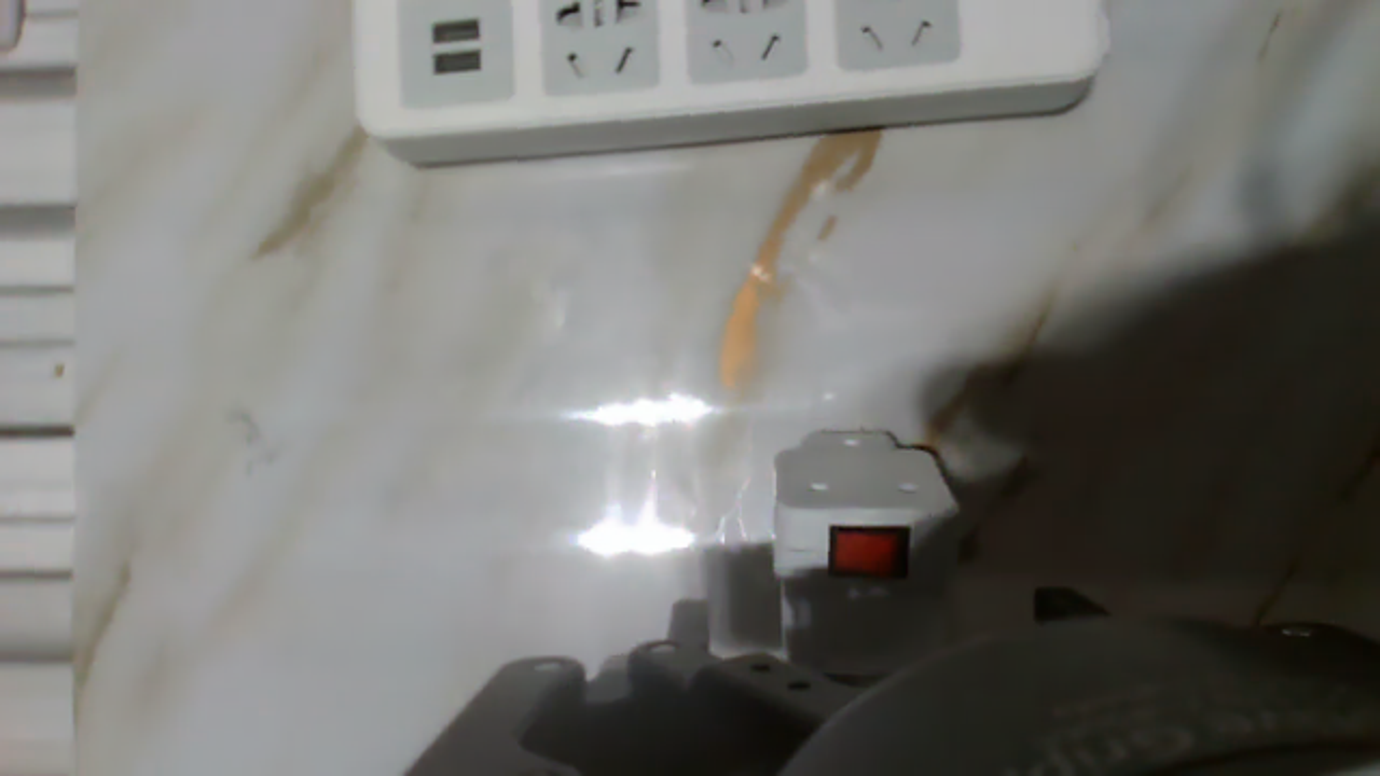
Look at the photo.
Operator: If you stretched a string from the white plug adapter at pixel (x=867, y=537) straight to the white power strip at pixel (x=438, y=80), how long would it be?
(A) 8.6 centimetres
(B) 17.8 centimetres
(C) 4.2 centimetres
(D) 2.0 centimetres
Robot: (B) 17.8 centimetres
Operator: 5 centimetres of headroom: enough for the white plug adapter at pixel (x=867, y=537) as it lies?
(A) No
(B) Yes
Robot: (A) No
